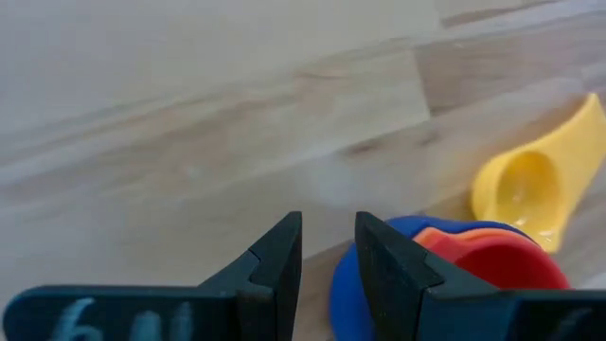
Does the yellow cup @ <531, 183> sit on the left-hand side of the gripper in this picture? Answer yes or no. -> No.
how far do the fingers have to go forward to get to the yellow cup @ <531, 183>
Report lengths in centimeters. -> 5.7 cm.
